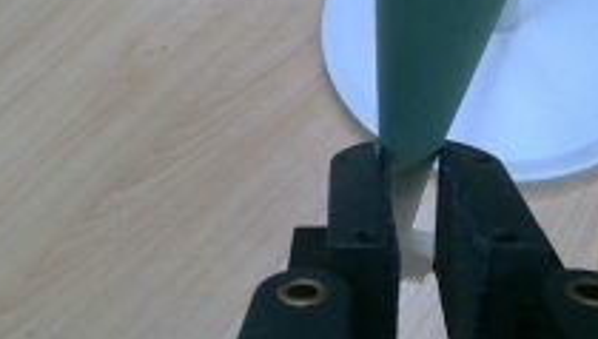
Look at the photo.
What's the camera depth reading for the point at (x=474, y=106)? Maybe 33 cm.
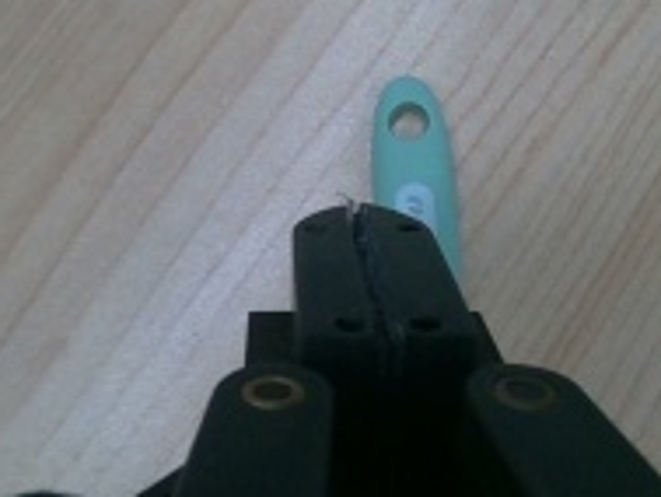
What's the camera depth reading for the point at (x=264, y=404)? Maybe 7 cm.
